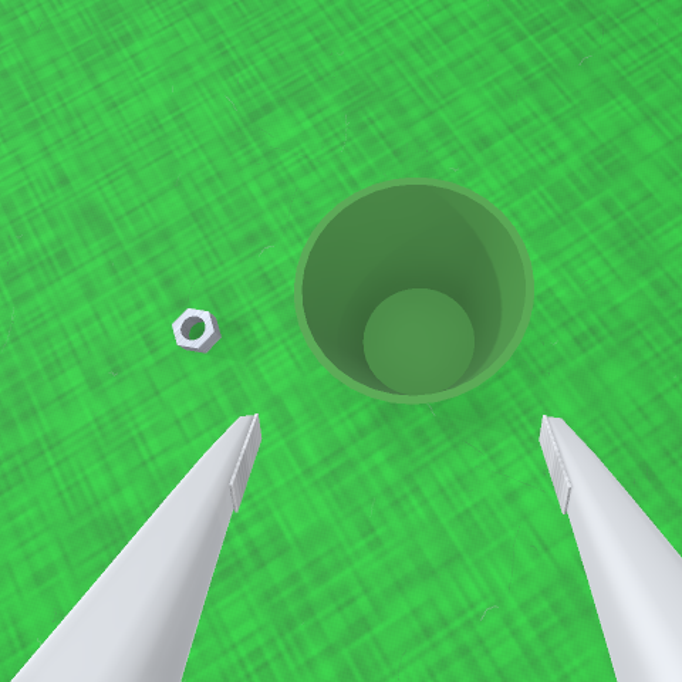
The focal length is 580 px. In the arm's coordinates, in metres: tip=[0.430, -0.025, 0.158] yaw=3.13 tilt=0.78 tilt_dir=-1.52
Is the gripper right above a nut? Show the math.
Nut: pixel (188, 323)
Where the gripper would land if it went straight down: (417, 460)
Offset right in the picture ≈ -0.115 m
Offset up in the picture ≈ 0.067 m
Picture right, in the arm's axes = (cos(yaw), sin(yaw)) = (cos(3.13), sin(3.13)) = (-1.000, 0.012)
Picture up, in the arm's axes = (-sin(yaw), cos(yaw)) = (-0.012, -1.000)
Move = offset right · picture right + offset up · picture up = -0.115 · (-1.000, 0.012) + 0.067 · (-0.012, -1.000) = (0.114, -0.068) m
Target = tip + move = (0.430, -0.025) + (0.114, -0.068) = (0.544, -0.093) m
Distance to move = √(0.114² + (-0.068)²) = 0.133 m
Lined up (within 0.02 m)? 0.133 ≥ 0.02, so no
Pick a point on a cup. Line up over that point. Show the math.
Cup: pixel (414, 290)
Where the gripper would land if it went straight down: (417, 460)
Offset right in the picture ≈ -0.001 m
Offset up in the picture ≈ 0.083 m
Picture right, in the arm's axes = (cos(yaw), sin(yaw)) = (cos(3.13), sin(3.13)) = (-1.000, 0.012)
Picture up, in the arm's axes = (-sin(yaw), cos(yaw)) = (-0.012, -1.000)
Move = offset right · picture right + offset up · picture up = -0.001 · (-1.000, 0.012) + 0.083 · (-0.012, -1.000) = (0.000, -0.083) m
Target = tip + move = (0.430, -0.025) + (0.000, -0.083) = (0.430, -0.108) m
Distance to move = √(0.000² + (-0.083)²) = 0.083 m
Already lined up (within 0.02 m)? 0.083 ≥ 0.02, so no
